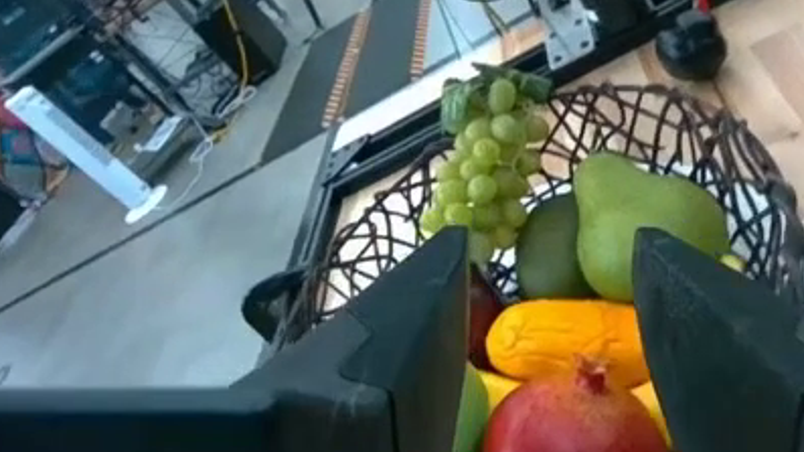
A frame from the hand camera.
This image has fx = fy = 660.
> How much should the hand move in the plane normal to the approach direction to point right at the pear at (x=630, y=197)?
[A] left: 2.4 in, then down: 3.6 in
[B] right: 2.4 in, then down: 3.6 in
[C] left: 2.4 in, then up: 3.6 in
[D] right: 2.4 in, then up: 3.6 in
B
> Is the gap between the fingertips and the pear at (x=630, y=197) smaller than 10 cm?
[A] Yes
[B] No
B
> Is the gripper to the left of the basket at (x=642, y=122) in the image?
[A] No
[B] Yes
B
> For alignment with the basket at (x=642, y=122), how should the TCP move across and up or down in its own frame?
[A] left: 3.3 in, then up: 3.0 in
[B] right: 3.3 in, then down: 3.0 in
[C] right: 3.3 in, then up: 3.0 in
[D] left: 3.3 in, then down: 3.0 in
B
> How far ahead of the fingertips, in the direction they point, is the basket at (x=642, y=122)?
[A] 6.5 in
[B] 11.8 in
B
